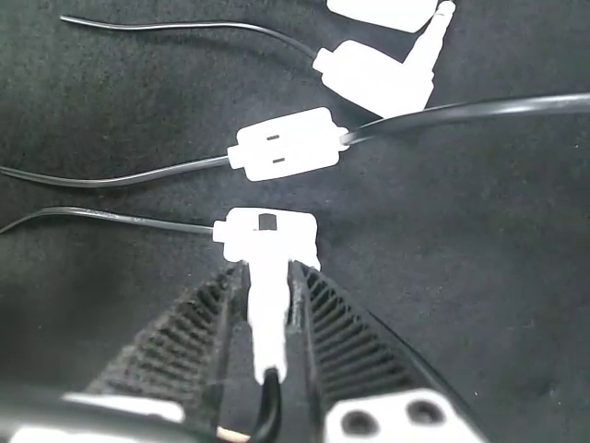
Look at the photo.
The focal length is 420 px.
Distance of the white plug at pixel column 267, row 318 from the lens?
12.2 cm.

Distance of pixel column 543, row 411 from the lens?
26.8 cm.

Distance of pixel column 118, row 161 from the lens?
23.1 cm.

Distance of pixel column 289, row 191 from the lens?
23.4 cm.

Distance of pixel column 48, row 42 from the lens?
21.6 cm.

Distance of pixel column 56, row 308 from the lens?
25.3 cm.

